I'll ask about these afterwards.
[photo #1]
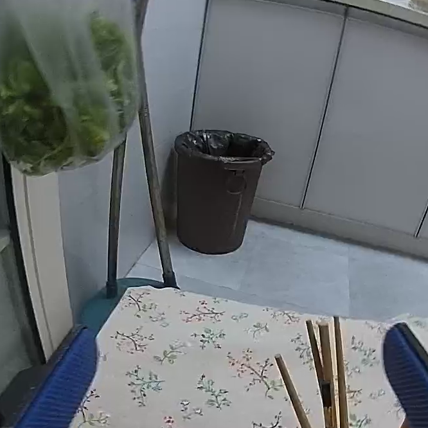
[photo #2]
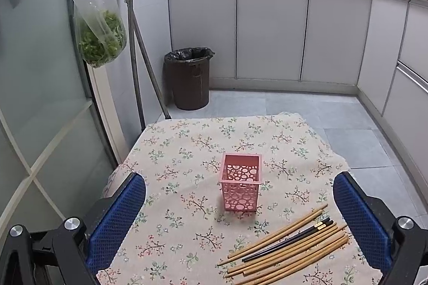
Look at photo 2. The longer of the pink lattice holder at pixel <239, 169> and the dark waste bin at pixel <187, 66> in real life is the dark waste bin.
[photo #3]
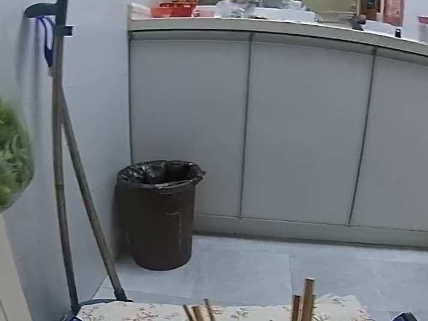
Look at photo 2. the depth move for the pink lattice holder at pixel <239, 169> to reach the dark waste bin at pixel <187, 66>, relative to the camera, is farther
